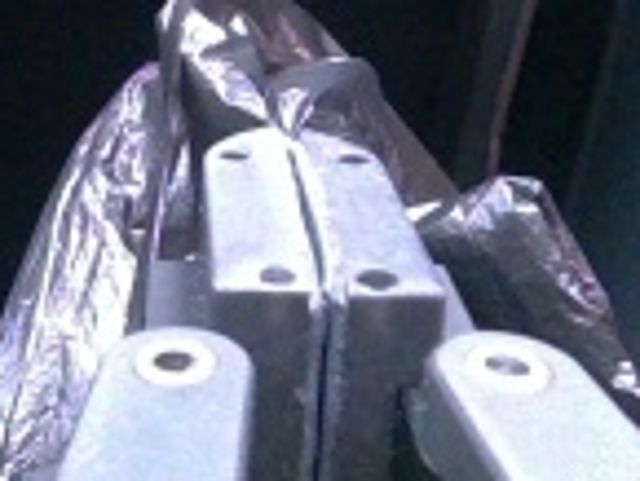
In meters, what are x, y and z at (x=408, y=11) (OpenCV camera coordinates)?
(0.146, -0.391, 1.633)

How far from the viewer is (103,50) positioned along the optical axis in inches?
53.51

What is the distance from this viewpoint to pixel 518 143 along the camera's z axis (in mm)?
1799

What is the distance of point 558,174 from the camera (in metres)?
1.779

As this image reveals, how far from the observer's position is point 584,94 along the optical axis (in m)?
1.713

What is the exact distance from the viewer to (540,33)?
1.716 metres

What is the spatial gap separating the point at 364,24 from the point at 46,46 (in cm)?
55.3

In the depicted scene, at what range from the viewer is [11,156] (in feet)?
4.437

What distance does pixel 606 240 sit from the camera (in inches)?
70.30

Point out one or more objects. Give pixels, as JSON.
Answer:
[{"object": "crinkled bag", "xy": [249, 81]}]

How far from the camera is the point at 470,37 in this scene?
66.20 inches

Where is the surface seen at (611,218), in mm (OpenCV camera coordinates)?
(500, -44, 1766)
